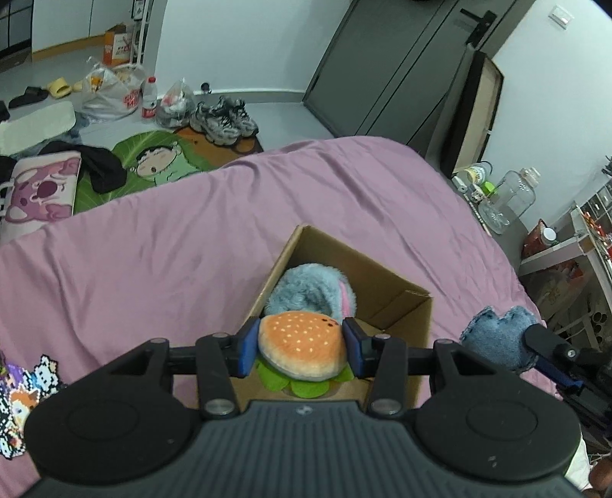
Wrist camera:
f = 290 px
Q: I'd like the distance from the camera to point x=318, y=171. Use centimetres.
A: 44.6 centimetres.
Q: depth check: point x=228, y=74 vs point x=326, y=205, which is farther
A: Point x=228, y=74.
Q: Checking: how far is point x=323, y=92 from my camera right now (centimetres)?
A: 139.6 centimetres.
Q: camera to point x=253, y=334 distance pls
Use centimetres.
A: 12.3 centimetres.
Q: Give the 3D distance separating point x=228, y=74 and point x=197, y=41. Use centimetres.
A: 25.7 centimetres.
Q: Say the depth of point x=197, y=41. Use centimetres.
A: 85.6 centimetres.
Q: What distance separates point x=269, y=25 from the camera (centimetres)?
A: 96.0 centimetres.
